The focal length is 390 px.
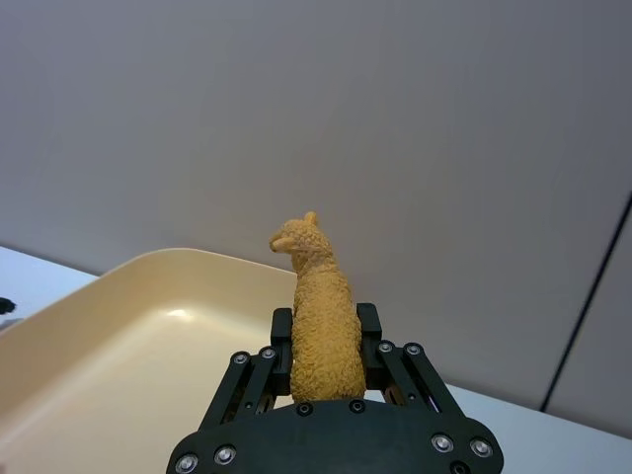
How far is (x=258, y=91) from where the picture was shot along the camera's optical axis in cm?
32.9

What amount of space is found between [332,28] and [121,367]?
0.360 metres

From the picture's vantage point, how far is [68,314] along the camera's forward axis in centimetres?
35.3

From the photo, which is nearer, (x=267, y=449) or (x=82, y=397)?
(x=267, y=449)

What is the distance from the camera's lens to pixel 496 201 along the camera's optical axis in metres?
0.293

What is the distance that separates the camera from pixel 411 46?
0.272m

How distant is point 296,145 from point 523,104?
0.175 metres

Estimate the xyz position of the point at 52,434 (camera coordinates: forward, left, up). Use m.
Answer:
(0.313, 0.212, -0.160)

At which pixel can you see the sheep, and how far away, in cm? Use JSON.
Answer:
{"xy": [313, 268], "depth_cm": 17.0}

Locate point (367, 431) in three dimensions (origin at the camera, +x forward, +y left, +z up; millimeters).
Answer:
(111, -15, -56)

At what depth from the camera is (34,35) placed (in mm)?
393

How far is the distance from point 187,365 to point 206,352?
2.4 cm

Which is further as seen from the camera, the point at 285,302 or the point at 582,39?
the point at 285,302

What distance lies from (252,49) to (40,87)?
0.270 m

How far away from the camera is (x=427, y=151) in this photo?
0.297 m

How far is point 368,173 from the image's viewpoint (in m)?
0.323

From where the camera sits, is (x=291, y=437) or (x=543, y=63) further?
(x=543, y=63)

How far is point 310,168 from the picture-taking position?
34.1 centimetres
